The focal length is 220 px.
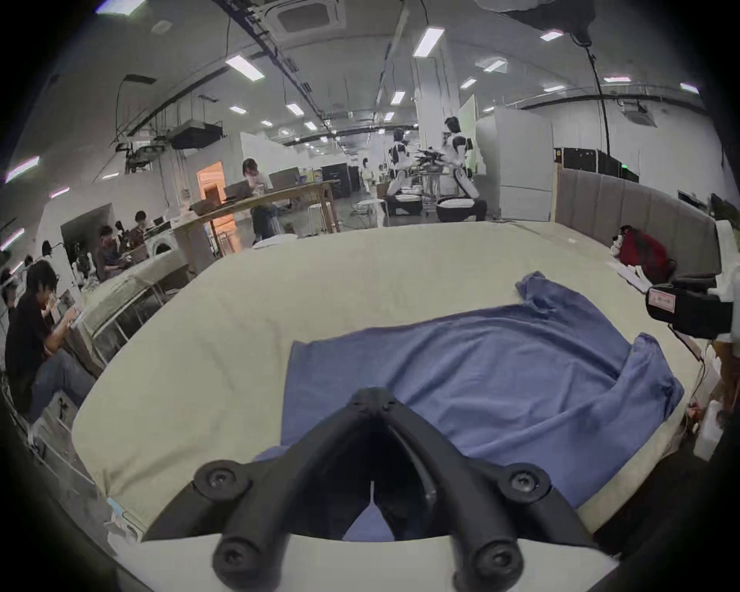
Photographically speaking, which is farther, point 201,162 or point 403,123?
point 403,123

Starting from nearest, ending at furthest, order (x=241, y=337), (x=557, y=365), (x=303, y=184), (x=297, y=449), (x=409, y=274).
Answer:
1. (x=297, y=449)
2. (x=557, y=365)
3. (x=241, y=337)
4. (x=409, y=274)
5. (x=303, y=184)

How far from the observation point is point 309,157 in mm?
6616

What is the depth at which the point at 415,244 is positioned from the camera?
76.0cm

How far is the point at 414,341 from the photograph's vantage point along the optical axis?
1.070 feet

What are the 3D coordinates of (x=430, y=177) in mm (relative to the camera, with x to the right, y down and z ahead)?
(1037, -2065, 3345)

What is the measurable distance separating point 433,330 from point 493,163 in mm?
3411

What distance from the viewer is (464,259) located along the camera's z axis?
606 mm

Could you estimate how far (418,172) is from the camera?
130.14 inches

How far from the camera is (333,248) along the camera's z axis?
0.826 metres

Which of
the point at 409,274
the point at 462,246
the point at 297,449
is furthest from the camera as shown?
the point at 462,246

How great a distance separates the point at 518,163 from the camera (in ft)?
7.405

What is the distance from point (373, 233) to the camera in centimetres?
95.2

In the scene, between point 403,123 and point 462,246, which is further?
point 403,123

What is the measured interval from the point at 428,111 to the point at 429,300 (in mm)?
6087

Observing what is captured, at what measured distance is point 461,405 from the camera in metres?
0.226

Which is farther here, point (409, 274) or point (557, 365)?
point (409, 274)

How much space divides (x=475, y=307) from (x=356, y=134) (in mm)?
8170

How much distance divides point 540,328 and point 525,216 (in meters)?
3.354

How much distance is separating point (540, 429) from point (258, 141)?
8.322 m

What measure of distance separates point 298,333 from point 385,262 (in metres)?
0.350

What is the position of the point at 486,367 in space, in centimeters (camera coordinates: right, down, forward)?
(16.3, 9.9, 27.0)

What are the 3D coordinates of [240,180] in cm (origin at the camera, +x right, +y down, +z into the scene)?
(-382.9, -343.6, 515.5)
